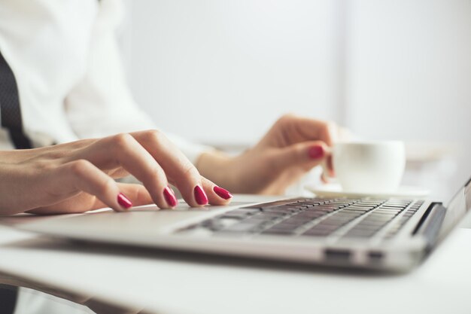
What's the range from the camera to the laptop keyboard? 55.2 centimetres
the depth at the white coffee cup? 86.2 centimetres
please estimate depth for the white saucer 81.0 centimetres
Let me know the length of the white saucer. 14.3 centimetres
